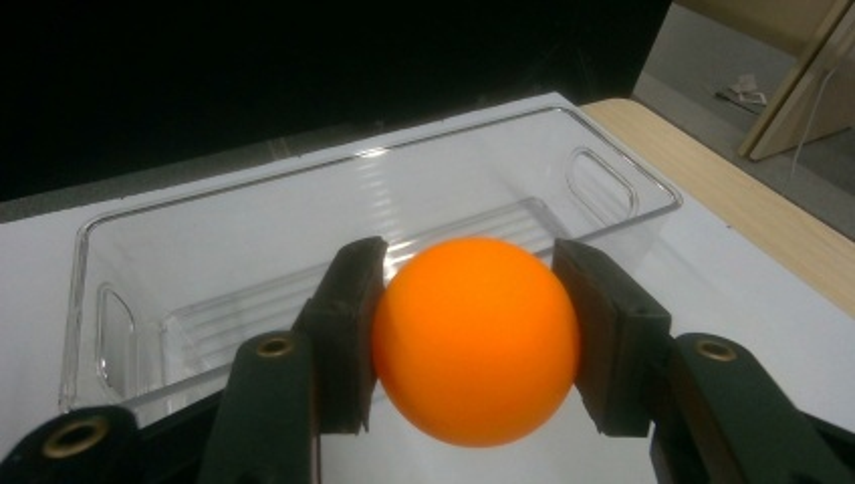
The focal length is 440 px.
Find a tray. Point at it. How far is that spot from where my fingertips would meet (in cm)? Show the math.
Where the fingertips would meet: pixel (461, 267), depth ≈ 11.2 cm
Tray: pixel (200, 265), depth ≈ 22.8 cm
Ahead = object depth − fingertip depth = 22.8 − 11.2 = 11.6 cm
Right of the fingertips ≈ -12.7 cm
Down from the fingertips ≈ 0.6 cm
Straight-line distance = √(ahead² + right² + down²) = √(11.6² + (-12.7)² + 0.6²) = 17.2 cm
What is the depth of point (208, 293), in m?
0.243
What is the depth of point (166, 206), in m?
0.197
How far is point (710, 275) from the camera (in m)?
0.269
